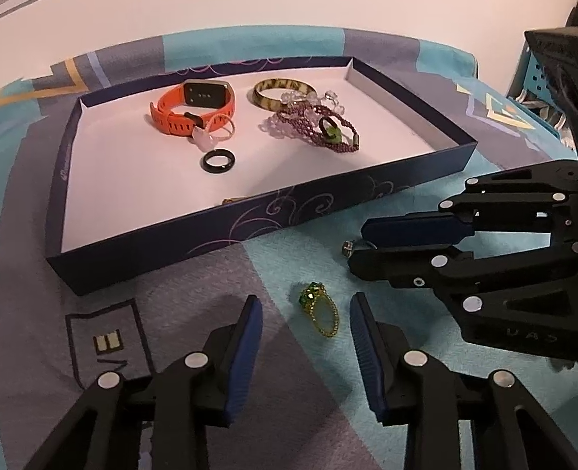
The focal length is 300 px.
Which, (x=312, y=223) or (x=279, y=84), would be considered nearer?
(x=312, y=223)

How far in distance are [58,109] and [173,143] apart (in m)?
0.191

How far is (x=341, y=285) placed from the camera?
0.486 ft

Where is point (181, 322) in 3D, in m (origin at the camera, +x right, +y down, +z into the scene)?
(-0.049, 0.040, 0.127)

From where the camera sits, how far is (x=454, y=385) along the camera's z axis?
0.062m

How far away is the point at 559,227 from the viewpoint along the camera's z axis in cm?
10.1

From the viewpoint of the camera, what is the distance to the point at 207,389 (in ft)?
0.234

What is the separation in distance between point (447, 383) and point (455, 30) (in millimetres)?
659

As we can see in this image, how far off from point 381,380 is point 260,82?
10.83 inches

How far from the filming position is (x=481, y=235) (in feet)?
0.591

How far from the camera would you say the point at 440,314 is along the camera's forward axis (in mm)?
140

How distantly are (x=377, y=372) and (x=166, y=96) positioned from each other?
249mm

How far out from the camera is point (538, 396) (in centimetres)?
10.6

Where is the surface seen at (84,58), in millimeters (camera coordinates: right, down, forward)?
(-237, -196, 240)

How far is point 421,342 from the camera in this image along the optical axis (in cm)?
13.0

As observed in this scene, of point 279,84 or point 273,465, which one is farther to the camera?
point 279,84

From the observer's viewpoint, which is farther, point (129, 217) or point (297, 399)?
point (129, 217)
